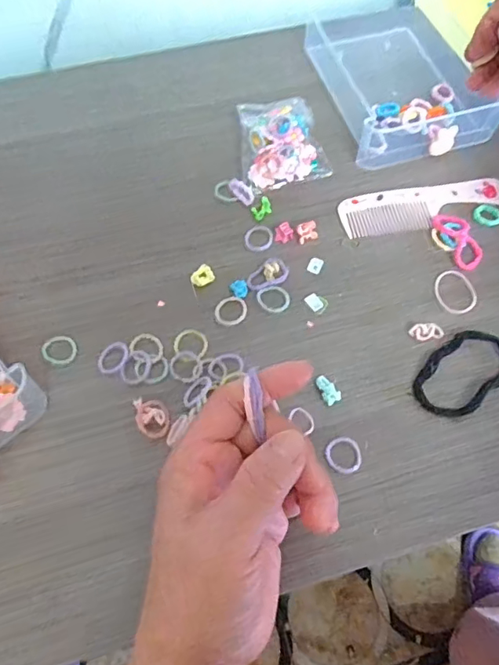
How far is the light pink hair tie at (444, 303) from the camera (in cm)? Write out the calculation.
Opposite edges: (455, 270), (455, 315)
True size ≈ 3.2 cm
Size in pixels = 315 − 270 = 45 px
Focal length ≈ 510 px
Depth = focal length × true size / size in pixels = 510 × 3.2 / 45 = 36.3 cm
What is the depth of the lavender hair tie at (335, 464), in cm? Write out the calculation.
Opposite edges: (343, 436), (343, 474)
True size ≈ 2.3 cm
Size in pixels = 474 − 436 = 38 px
Depth = focal length × true size / size in pixels = 510 × 2.3 / 38 = 30.9 cm
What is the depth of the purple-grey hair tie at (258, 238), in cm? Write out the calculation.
Opposite edges: (244, 238), (273, 238)
True size ≈ 2.2 cm
Size in pixels = 273 − 244 = 29 px
Depth = focal length × true size / size in pixels = 510 × 2.2 / 29 = 38.7 cm
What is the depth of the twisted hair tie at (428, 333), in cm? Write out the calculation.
Opposite edges: (407, 333), (444, 331)
True size ≈ 2.4 cm
Size in pixels = √((444 − 407)² + (333 − 331)²) = 37 px
Depth = focal length × true size / size in pixels = 510 × 2.4 / 37 = 33.1 cm
